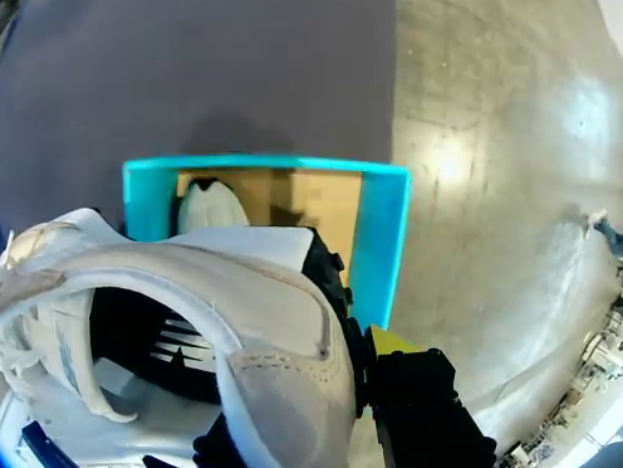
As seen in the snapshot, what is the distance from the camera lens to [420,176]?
1.279 metres

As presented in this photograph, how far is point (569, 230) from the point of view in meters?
1.742

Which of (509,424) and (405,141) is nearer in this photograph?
(405,141)

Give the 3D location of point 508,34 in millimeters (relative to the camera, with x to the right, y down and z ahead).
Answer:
(1318, -1424, 1060)

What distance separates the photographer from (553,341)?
2385 mm

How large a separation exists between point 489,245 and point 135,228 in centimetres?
189.8

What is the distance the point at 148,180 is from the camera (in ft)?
0.825

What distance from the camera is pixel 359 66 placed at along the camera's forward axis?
34.2 cm

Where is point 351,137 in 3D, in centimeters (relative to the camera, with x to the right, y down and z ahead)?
(5.7, -14.4, 37.5)

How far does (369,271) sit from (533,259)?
7.432ft

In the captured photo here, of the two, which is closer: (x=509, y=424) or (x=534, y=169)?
(x=534, y=169)

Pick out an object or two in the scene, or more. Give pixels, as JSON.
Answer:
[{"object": "shoe", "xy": [217, 322]}]

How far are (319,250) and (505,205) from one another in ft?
6.143

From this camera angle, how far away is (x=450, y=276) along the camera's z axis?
1.515 metres

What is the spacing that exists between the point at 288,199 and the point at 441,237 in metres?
1.305

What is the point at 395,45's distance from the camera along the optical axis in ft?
1.106

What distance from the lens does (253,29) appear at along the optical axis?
0.977 feet

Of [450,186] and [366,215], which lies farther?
[450,186]
